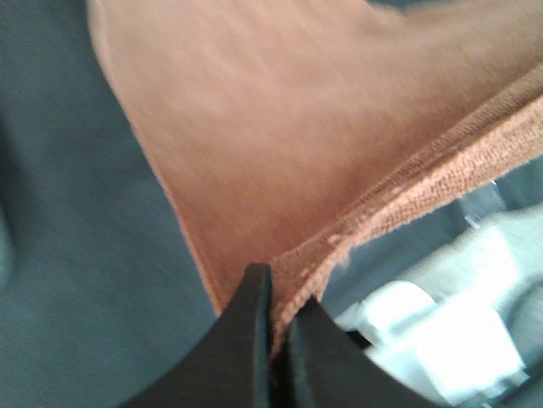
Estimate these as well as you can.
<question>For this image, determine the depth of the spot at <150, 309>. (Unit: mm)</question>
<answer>Somewhere near 376 mm.</answer>
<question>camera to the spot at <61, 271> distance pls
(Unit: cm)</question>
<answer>About 36 cm from the camera.</answer>
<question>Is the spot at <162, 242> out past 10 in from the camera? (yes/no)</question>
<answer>yes</answer>
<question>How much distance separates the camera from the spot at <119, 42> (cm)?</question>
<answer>Roughly 39 cm.</answer>
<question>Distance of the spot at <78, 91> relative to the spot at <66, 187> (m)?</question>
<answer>It comes to 0.09 m.</answer>
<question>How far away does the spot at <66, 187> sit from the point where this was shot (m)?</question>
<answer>Estimated at 0.37 m.</answer>
